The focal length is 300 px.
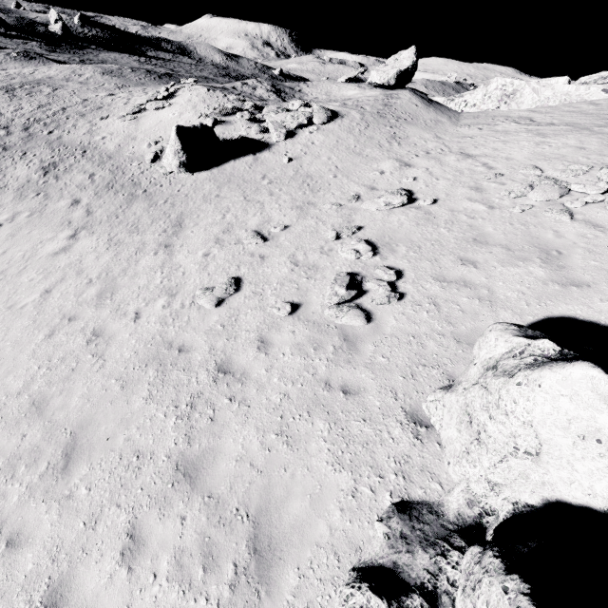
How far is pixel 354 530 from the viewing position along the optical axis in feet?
14.3

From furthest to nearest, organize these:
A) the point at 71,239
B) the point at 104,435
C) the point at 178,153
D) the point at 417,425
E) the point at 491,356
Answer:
the point at 178,153 > the point at 71,239 > the point at 104,435 > the point at 417,425 > the point at 491,356

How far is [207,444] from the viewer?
568 cm

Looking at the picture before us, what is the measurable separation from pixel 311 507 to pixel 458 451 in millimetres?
2403

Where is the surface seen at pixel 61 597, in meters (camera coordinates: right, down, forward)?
(-3.42, 4.13, 4.29)

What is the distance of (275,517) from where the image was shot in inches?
183

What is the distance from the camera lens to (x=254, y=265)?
32.7ft

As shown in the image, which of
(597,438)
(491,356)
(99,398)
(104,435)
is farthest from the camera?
(99,398)

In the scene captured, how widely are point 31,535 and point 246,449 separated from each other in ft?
11.8

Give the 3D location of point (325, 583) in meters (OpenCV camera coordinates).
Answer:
(0.28, 3.67, 3.99)

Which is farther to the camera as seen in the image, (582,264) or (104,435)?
(582,264)

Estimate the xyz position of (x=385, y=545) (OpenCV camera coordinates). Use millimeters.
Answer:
(1055, 3139, 3947)

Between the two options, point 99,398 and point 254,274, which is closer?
point 99,398

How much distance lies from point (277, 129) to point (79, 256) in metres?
13.4

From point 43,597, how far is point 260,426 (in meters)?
3.72

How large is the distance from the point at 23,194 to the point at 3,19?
7764cm

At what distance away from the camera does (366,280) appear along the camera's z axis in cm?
835

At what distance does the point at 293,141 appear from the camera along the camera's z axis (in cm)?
1869

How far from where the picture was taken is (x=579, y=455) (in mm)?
3281

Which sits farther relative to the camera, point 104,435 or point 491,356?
point 104,435

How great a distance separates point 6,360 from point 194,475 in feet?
22.3

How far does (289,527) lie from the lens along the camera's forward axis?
14.8 feet

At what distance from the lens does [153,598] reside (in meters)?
4.14
